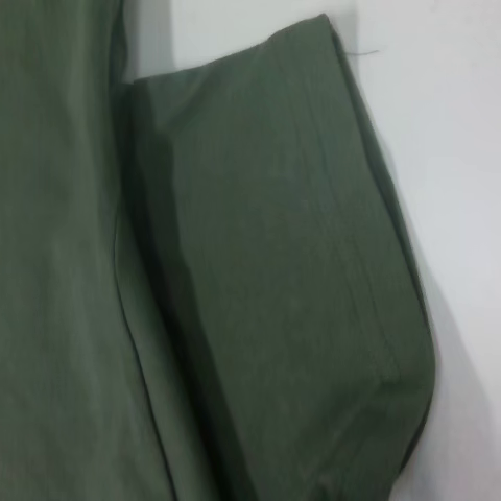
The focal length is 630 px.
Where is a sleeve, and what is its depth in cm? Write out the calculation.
Location: (282, 262)
Endpoints: (170, 323), (407, 239)
Size in the image = sqrt((407 - 170)^2 + (323 - 239)^2) = 251 px
True size ≈ 8.7 cm
Depth = focal length * true size / size in the image = 630 * 8.7 / 251 = 21.8 cm
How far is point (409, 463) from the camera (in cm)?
19.0
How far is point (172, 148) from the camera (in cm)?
24.0
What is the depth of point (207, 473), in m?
0.22
